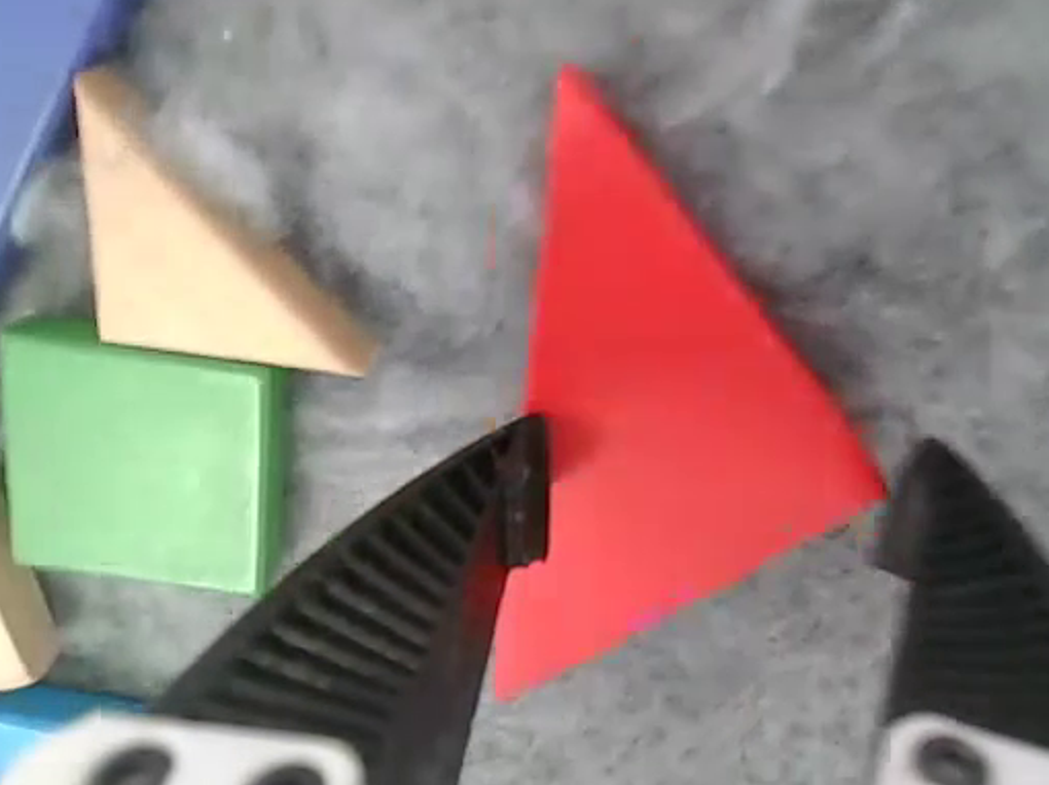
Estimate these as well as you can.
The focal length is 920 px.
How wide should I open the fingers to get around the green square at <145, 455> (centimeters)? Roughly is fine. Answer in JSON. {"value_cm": 4}
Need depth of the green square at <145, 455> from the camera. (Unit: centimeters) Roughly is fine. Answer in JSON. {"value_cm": 13}
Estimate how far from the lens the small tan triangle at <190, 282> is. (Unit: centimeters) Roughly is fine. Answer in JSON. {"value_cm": 12}
